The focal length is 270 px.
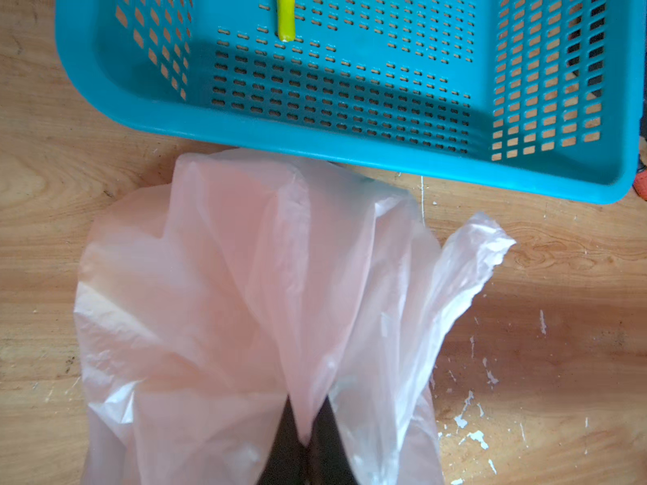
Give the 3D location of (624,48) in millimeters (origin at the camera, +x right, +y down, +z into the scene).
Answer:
(220, -134, 211)

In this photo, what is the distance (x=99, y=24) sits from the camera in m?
0.10

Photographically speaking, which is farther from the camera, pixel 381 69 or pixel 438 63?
pixel 438 63

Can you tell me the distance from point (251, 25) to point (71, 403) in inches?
11.89

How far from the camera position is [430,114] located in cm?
27.7

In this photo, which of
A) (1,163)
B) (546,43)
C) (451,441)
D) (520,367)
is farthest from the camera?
(520,367)

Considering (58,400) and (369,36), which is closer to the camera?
(58,400)

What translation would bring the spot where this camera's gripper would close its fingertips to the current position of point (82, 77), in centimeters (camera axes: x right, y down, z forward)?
(-8.9, -10.9, 0.4)

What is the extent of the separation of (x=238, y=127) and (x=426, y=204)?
0.700 feet

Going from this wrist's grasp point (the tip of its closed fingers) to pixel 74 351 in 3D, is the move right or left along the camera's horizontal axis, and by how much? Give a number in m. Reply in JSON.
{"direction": "left", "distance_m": 0.172}

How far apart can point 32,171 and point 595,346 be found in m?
0.60

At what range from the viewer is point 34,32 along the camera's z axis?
171 mm

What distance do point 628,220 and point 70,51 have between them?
1.894 feet

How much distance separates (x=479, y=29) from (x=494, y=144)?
0.380 feet

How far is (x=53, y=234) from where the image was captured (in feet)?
0.59

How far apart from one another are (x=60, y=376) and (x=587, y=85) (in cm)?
45.0

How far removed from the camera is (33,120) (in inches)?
6.80

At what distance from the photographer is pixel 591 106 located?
0.23 meters

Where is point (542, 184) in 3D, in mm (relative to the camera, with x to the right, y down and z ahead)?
(137, -35, 180)

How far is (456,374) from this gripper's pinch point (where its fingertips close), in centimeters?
26.0

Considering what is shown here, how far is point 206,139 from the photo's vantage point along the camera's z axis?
11.6 centimetres

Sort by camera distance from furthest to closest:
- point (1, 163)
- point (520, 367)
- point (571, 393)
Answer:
point (571, 393), point (520, 367), point (1, 163)

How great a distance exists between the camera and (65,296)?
0.598 ft

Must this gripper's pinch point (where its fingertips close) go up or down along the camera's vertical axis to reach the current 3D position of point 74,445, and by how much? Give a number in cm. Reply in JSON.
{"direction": "down", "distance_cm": 8.8}

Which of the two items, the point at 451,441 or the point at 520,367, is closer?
the point at 451,441

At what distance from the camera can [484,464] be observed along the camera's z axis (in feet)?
1.02

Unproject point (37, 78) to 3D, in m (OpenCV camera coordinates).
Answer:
(-0.200, -0.107, 0.173)
